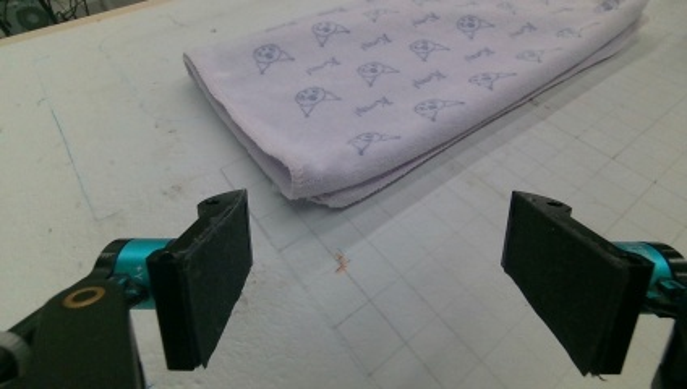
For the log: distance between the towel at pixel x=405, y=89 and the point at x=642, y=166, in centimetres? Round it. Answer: 15 centimeters
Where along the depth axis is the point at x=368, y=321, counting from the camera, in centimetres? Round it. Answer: 15 centimeters
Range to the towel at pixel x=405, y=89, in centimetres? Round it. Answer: 24 centimeters
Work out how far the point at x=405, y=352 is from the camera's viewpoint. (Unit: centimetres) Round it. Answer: 15 centimeters
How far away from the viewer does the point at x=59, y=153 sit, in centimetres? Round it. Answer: 22 centimeters
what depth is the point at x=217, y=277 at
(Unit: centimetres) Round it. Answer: 8 centimeters
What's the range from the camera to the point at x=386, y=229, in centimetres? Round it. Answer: 19 centimeters
